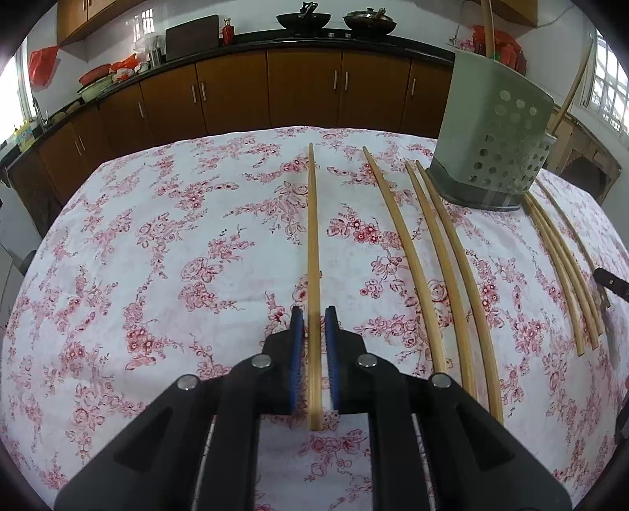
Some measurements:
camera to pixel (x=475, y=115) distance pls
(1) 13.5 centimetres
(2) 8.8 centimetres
1
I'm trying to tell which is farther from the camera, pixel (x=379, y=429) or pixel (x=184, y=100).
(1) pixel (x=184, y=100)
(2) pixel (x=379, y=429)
1
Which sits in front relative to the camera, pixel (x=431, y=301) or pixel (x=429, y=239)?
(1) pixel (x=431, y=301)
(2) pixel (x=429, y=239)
1
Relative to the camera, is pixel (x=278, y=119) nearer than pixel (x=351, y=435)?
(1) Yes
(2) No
2
